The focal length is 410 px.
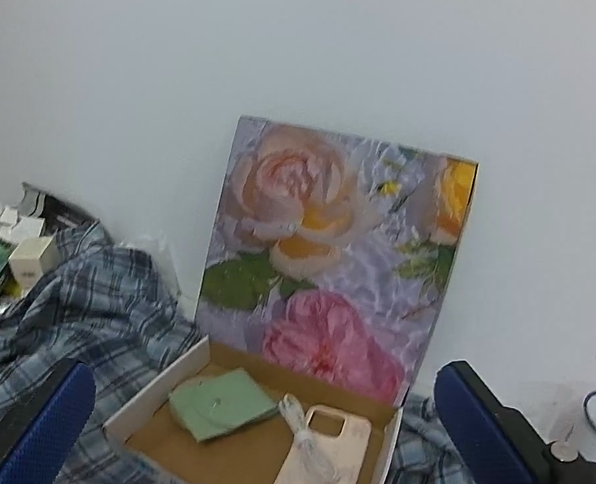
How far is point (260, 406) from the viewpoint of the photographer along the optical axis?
0.393 m

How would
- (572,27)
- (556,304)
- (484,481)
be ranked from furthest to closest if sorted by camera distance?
(556,304) > (572,27) > (484,481)

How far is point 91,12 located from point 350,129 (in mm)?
521

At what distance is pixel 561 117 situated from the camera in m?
0.363

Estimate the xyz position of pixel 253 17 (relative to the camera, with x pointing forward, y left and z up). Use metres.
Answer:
(0.472, 0.053, 0.293)

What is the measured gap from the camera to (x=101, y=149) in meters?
0.639

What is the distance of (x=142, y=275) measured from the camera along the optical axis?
56.3 cm

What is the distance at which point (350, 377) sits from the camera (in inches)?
17.88

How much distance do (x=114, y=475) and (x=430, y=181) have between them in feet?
1.413

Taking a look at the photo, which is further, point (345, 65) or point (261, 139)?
point (261, 139)

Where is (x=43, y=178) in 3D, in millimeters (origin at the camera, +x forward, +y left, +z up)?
(734, 534, 137)

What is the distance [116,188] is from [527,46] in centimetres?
64.3

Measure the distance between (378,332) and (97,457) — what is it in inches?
12.74

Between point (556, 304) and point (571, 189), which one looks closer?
point (571, 189)

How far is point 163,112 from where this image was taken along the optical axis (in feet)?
1.858

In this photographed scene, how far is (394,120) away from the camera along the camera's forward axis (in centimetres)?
44.2

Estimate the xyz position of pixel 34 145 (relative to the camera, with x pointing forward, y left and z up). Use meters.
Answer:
(0.726, 0.561, 0.212)

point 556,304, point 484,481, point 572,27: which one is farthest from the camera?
point 556,304

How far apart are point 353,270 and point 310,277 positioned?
0.053m

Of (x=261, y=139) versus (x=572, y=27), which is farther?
(x=261, y=139)

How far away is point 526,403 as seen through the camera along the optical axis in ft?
1.498

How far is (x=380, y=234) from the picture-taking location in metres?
0.439

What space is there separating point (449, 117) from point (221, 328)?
385 millimetres
